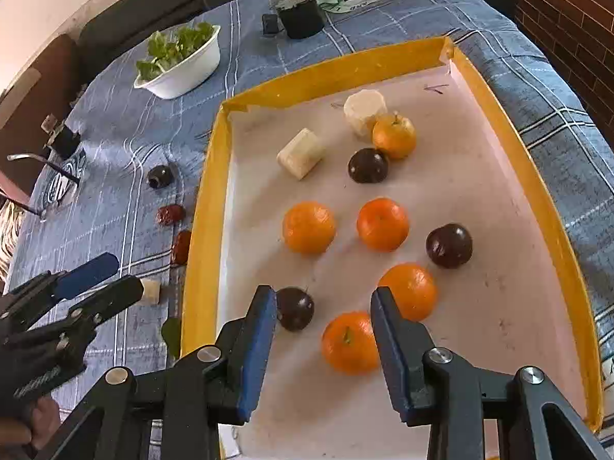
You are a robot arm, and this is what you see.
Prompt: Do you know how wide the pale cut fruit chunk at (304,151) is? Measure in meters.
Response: About 0.036 meters.

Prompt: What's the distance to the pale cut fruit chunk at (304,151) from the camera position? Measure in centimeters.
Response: Estimated at 24.4 centimeters.

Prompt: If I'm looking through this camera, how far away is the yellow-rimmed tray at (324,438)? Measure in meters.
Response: 0.159 meters from the camera.

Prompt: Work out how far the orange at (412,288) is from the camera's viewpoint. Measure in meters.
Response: Depth: 0.165 meters.

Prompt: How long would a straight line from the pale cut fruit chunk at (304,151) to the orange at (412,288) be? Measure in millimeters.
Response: Somewhere around 135 millimeters.

